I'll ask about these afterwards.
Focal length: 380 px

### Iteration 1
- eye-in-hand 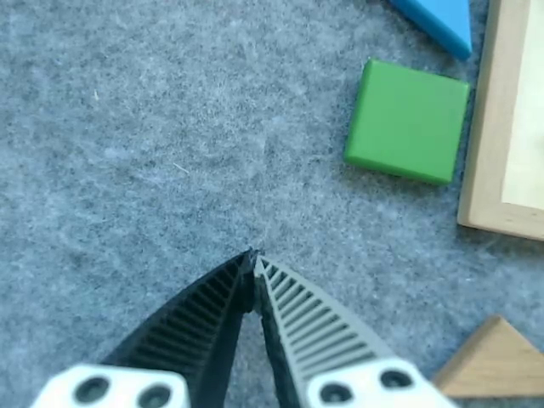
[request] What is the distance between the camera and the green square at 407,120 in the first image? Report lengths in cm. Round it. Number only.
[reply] 13
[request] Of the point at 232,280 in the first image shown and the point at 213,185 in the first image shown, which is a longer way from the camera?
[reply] point at 213,185 in the first image shown

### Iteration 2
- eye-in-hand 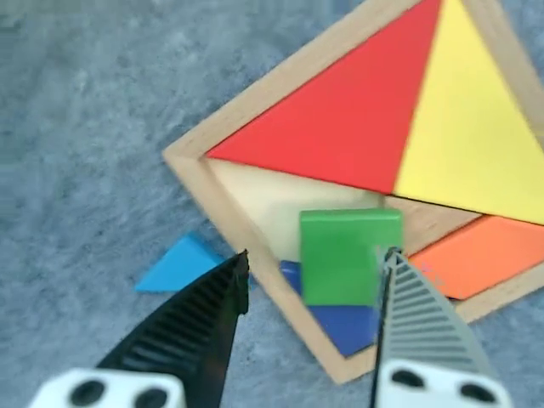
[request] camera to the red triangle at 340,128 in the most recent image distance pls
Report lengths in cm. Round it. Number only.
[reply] 13
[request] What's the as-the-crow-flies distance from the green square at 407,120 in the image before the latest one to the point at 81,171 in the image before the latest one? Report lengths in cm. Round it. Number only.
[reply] 11
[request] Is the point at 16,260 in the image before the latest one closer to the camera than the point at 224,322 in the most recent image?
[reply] No.
